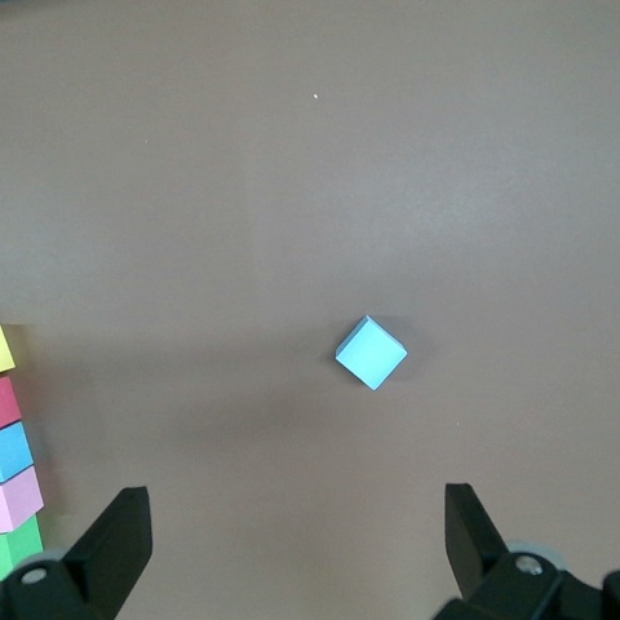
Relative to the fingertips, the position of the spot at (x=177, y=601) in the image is lower.
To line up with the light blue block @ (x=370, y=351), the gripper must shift right.
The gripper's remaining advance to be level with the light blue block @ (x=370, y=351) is 41.7 cm.
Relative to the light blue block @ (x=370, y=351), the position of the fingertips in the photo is lower.
